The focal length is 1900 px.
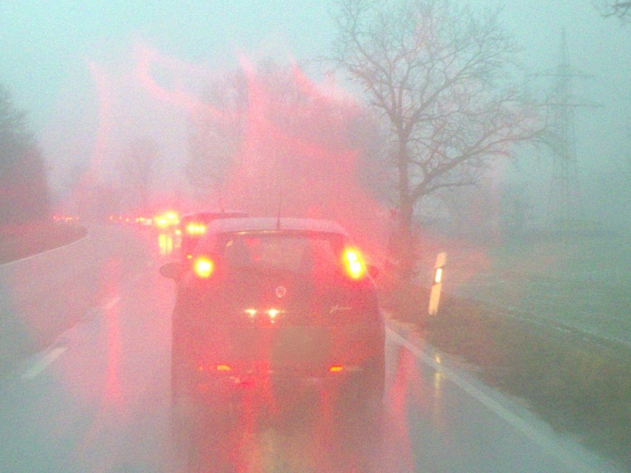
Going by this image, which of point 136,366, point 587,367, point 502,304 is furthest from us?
point 502,304

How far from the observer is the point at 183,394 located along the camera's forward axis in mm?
13745

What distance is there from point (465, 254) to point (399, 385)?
42.9ft

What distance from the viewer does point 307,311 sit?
13.8 meters

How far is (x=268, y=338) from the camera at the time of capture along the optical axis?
1378cm

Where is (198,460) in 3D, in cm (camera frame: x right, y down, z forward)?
(-85, 161, 1374)

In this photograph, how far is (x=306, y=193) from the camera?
1374 centimetres

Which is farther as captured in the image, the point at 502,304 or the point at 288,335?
the point at 502,304

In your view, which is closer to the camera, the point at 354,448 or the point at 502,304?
the point at 354,448

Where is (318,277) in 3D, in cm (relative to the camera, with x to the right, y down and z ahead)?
(2, 29, 1381)

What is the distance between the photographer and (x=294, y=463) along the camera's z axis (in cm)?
1371

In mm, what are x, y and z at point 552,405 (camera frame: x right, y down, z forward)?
(1885, 1335, 15193)

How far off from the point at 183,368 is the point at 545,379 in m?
4.76

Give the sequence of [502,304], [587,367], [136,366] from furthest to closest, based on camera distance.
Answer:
1. [502,304]
2. [587,367]
3. [136,366]

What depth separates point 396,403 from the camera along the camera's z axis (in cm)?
1385

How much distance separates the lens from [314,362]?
13791 millimetres

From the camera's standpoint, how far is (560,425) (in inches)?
541

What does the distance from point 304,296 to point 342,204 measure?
2.36 feet

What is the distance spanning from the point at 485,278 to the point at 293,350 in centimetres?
1329

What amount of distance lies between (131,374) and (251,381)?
873 millimetres

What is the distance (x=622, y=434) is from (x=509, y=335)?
9.33 meters

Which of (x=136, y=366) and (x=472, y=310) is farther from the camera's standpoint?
(x=472, y=310)

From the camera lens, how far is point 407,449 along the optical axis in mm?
13671
